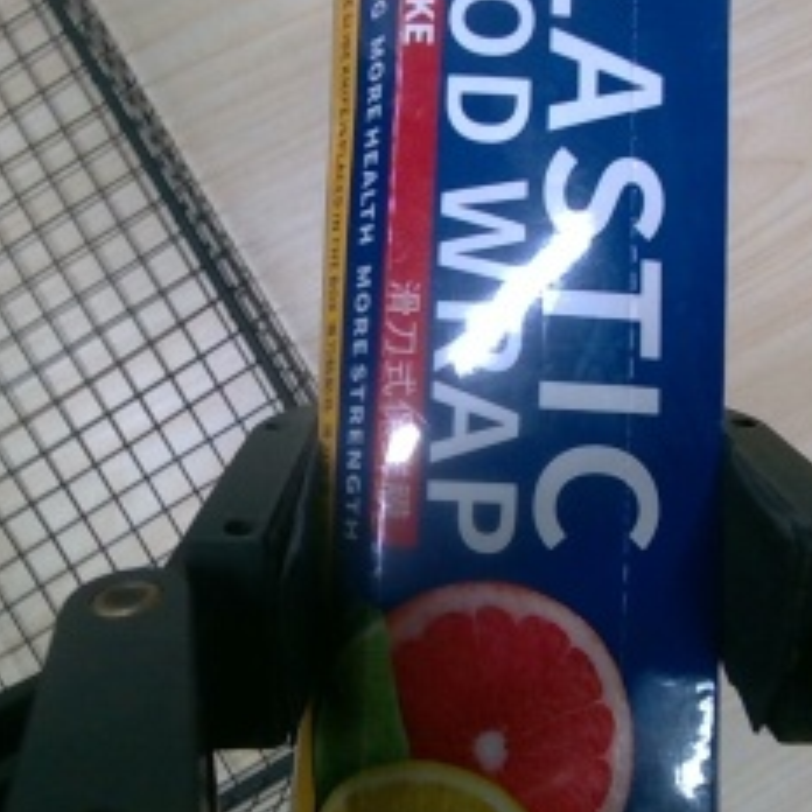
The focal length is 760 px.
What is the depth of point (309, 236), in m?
0.262
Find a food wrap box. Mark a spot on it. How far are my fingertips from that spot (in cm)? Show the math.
Where the fingertips would meet: at (495, 463), depth ≈ 11.4 cm
Food wrap box: at (509, 715), depth ≈ 8.1 cm
Forward = object depth − fingertip depth = 8.1 − 11.4 = -3.3 cm
Right of the fingertips ≈ -0.1 cm
Down from the fingertips ≈ 2.5 cm
Distance = √(forward² + right² + down²) = √((-3.3)² + (-0.1)² + 2.5²) = 4.1 cm
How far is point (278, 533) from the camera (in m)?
0.075
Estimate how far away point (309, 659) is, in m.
0.082
